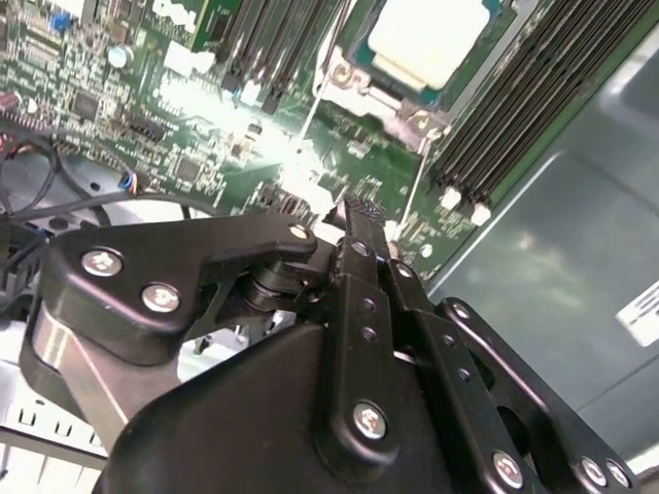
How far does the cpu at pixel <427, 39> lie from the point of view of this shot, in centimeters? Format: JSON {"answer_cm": 18.2}
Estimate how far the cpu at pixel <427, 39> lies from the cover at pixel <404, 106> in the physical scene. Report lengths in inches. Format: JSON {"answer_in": 1.2}
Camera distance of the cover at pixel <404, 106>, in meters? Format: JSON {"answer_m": 0.199}
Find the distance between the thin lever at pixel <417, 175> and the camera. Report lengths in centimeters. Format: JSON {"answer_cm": 22.6}
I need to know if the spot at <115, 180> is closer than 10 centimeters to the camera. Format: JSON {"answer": false}
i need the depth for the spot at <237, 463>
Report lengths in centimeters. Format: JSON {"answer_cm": 5.4}
